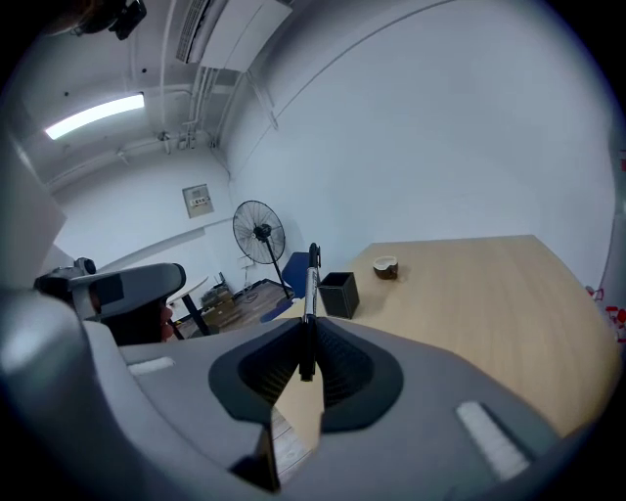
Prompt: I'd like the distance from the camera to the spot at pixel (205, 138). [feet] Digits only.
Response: 6.9

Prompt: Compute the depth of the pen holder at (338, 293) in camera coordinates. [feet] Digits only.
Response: 1.3

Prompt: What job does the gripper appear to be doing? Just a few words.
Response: Putting a pen into a black holder

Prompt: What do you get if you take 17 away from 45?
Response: Taking 17 away from 45 leaves 28.

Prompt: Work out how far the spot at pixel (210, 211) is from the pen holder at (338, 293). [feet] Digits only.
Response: 9.6

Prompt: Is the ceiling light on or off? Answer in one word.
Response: On

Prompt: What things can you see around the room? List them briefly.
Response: Pen, black holder, small cup, wooden table, fan, blue chair, ceiling light

